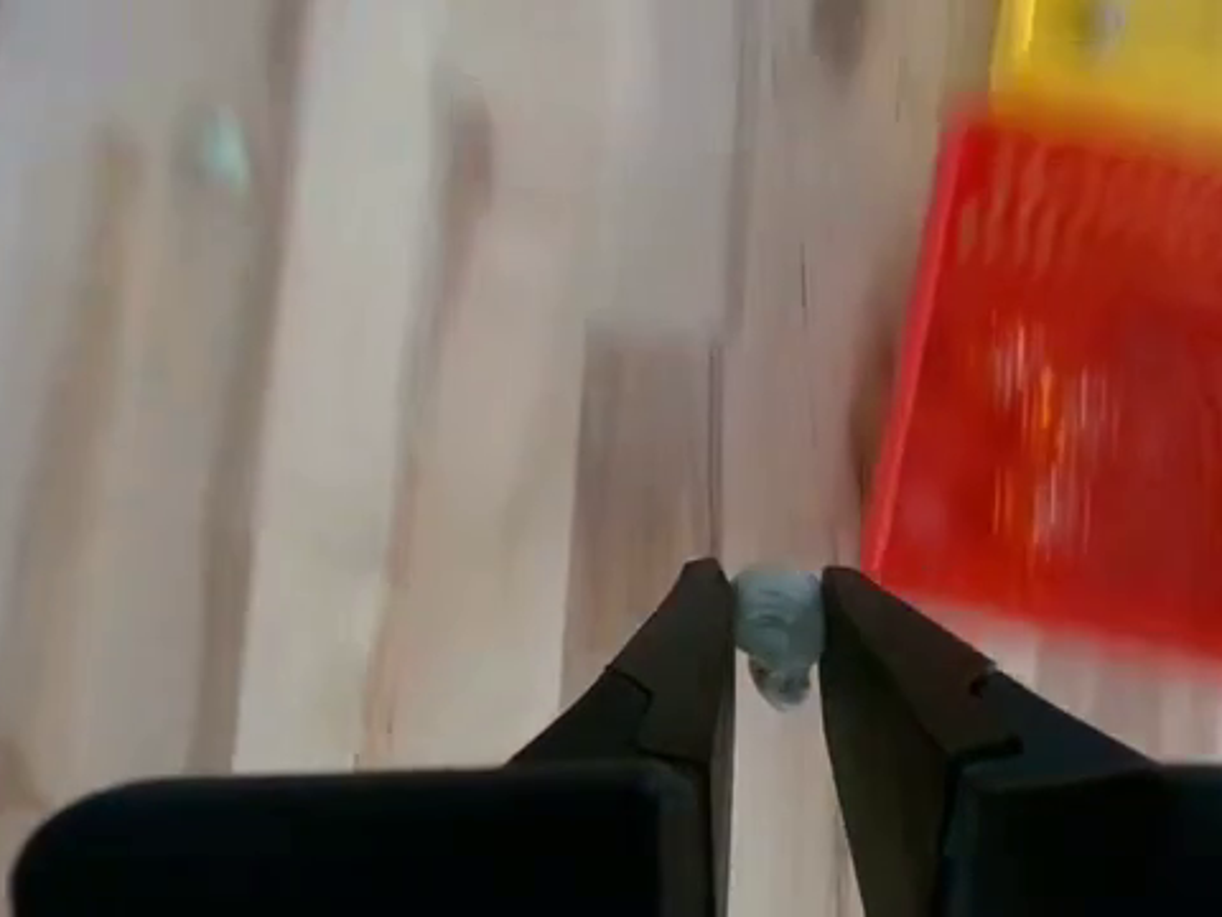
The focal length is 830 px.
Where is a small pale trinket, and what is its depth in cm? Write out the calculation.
Location: (777, 625)
Edge pixels: (777, 565), (783, 708)
Size in pixels = sqrt((783 - 777)^2 + (708 - 565)^2) = 143 px
True size ≈ 1.8 cm
Distance = focal length * true size / size in pixels = 830 * 1.8 / 143 = 10.4 cm
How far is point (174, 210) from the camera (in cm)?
23.4
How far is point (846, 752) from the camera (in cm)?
8.9
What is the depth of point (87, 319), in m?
0.23
